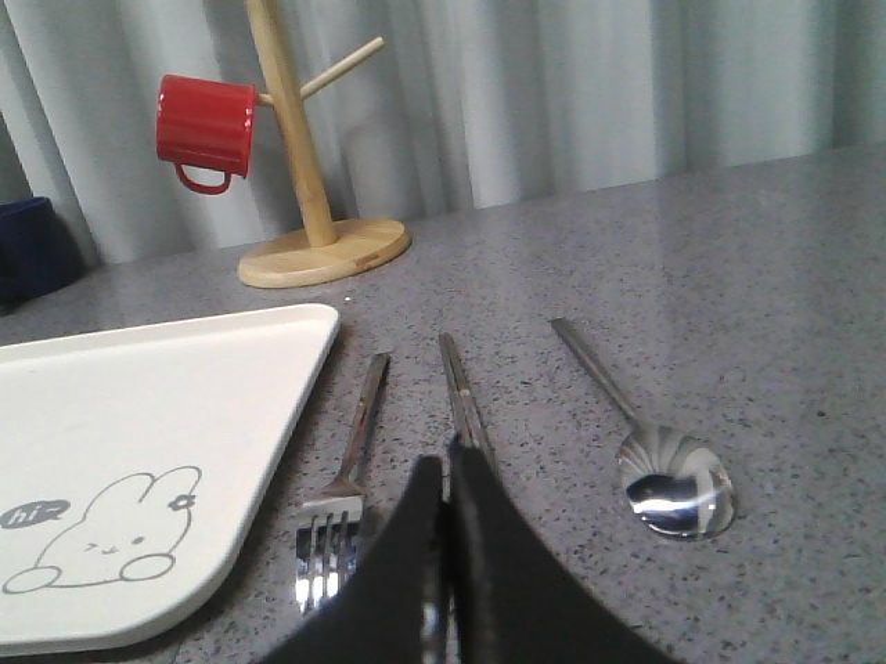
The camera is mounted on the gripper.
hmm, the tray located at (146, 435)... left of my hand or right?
left
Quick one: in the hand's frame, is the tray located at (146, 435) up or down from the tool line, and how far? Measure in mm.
109 mm down
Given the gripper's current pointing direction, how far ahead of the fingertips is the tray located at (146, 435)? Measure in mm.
~209 mm
